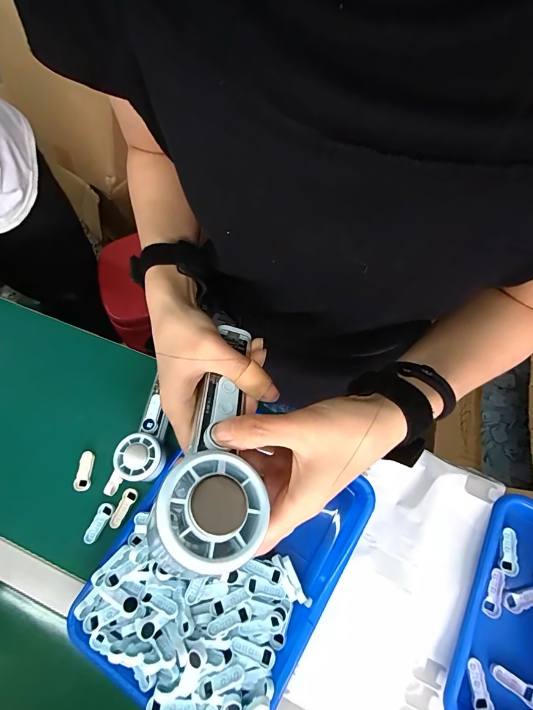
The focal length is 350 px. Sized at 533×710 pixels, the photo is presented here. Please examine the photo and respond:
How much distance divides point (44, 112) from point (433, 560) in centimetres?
129.2

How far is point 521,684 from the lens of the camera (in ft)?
1.26

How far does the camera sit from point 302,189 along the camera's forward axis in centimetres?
18.7

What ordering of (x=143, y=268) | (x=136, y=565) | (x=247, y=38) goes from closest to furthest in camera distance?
1. (x=247, y=38)
2. (x=143, y=268)
3. (x=136, y=565)

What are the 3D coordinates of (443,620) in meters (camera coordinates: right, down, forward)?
(0.202, 0.304, 0.403)

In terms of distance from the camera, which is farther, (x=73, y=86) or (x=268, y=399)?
(x=73, y=86)

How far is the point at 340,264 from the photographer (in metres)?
0.21

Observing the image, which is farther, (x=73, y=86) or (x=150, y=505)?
(x=73, y=86)

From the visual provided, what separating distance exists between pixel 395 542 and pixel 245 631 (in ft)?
0.67

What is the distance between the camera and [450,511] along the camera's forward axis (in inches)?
17.43

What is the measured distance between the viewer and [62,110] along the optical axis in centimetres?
93.2

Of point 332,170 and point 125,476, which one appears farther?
point 125,476

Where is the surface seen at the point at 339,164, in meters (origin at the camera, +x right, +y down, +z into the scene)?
(0.035, -0.091, 0.168)

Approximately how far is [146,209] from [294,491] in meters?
0.25

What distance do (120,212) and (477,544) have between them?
1.27m

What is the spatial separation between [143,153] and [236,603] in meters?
0.48

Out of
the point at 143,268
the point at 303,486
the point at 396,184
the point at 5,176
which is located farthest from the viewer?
the point at 5,176

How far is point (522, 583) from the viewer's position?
16.43 inches

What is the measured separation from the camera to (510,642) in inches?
15.86

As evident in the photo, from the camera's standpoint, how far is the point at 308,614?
400 millimetres

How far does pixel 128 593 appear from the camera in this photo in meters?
0.41

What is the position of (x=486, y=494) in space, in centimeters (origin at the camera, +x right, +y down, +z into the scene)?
(27.5, 17.5, 44.0)

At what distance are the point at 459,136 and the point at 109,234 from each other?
4.394 ft
